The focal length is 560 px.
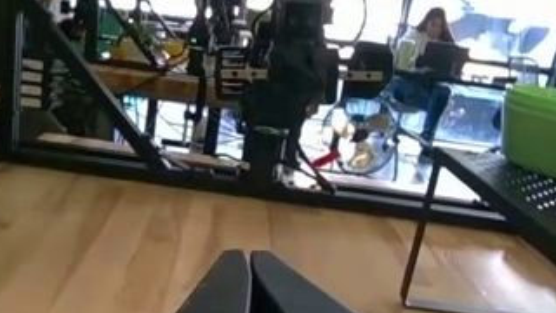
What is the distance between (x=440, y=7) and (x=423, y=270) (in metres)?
4.238

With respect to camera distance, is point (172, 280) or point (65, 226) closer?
point (172, 280)

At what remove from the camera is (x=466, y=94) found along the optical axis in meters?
4.563

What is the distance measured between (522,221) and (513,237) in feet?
1.582

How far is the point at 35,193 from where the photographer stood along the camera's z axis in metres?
0.649

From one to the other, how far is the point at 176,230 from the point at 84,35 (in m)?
1.565

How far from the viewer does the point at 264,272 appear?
95 millimetres

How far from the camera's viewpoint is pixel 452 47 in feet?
13.855

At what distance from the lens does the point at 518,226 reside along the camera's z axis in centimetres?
36.4

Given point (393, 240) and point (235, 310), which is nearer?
point (235, 310)

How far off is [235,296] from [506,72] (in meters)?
5.067

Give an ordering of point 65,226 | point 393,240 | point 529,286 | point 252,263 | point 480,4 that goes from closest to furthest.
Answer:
point 252,263
point 65,226
point 529,286
point 393,240
point 480,4

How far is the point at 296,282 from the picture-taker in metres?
0.090

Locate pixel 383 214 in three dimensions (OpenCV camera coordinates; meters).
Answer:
(0.142, 0.081, 0.798)

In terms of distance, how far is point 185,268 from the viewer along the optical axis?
1.755 ft

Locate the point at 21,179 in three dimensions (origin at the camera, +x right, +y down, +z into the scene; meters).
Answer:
(-0.327, 0.029, 0.687)

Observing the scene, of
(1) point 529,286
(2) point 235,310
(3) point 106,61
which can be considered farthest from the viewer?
(3) point 106,61

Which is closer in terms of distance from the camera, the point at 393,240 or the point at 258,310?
the point at 258,310

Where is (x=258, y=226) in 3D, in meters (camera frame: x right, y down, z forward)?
(-0.025, 0.084, 0.677)

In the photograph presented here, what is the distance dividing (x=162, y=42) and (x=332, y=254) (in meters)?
1.453

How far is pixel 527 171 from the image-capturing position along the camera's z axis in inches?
18.61

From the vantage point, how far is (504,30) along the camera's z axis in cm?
476.2

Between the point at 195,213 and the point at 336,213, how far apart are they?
0.200 metres
